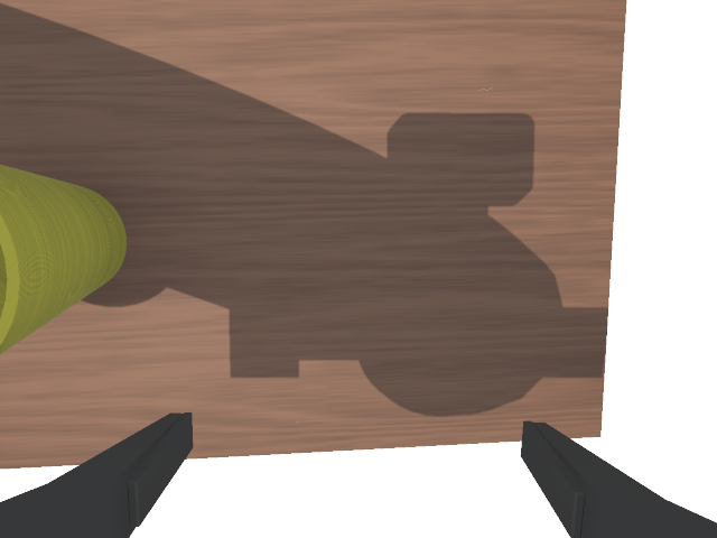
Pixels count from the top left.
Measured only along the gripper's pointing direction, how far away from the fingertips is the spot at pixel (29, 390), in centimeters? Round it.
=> 6
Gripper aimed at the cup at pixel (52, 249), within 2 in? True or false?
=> false
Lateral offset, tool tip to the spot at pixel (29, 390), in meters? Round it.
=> 0.15 to the left
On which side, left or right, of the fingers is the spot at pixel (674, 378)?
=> right
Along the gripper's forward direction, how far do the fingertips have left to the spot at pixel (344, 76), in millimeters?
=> 73
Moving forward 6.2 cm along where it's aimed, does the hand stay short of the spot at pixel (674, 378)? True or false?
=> true
